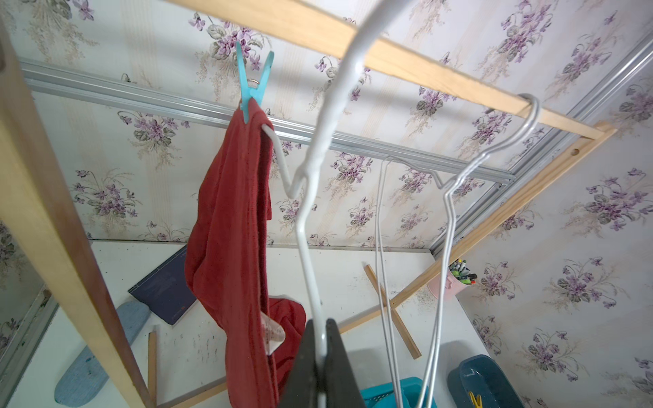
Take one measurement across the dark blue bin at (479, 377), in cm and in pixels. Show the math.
Real size ≈ 17.1 cm
Opposite edges: (447, 381), (508, 381)
Apparent size = 508 − 447 = 61 px
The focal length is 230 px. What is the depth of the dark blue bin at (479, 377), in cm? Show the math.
Depth = focal length × real size ÷ apparent size = 230 × 17.1 ÷ 61 = 64.5 cm
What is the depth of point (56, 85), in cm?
34.1
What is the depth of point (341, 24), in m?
0.095
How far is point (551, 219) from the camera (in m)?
0.679
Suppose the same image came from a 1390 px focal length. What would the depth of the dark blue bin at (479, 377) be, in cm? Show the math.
Depth = focal length × real size ÷ apparent size = 1390 × 17.1 ÷ 61 = 389.7 cm
